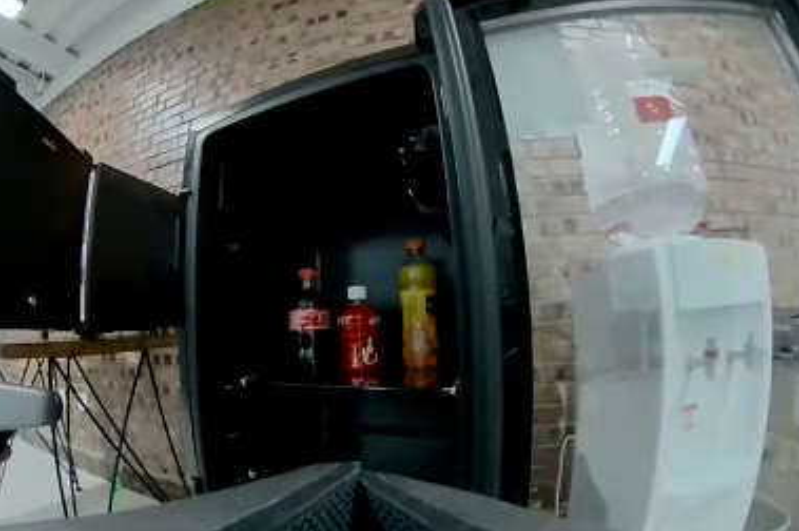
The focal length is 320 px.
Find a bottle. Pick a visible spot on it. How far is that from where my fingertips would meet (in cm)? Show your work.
Where the fingertips would meet: pixel (348, 455), depth ~ 10.7 cm
Bottle: pixel (357, 323), depth ~ 49.6 cm
Ahead = object depth - fingertip depth = 49.6 - 10.7 = 38.9 cm
Right of the fingertips ~ -1.0 cm
Down from the fingertips ~ -2.5 cm
Straight-line distance = sqrt(ahead**2 + right**2 + down**2) = sqrt(38.9**2 + (-1.0)**2 + (-2.5)**2) = 39.0 cm
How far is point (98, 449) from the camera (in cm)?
126.7
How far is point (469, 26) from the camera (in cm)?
21.5
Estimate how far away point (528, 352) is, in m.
0.202
